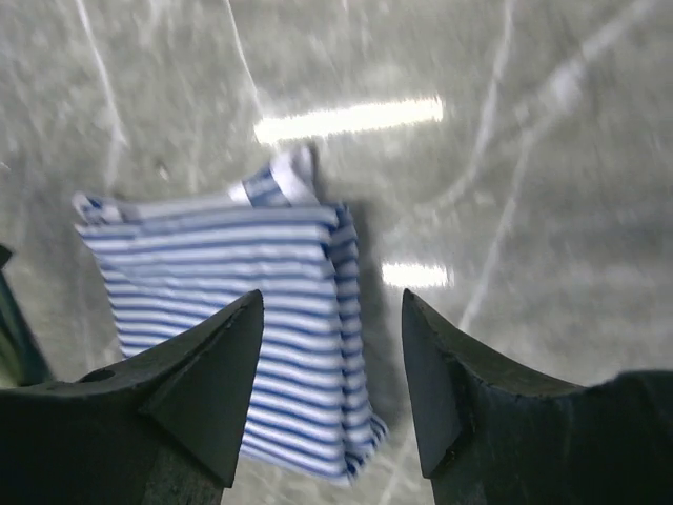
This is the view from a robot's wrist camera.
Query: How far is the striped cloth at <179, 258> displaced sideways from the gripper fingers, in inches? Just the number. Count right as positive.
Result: -3.7
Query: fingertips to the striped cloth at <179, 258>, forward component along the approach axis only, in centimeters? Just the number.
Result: 7.3
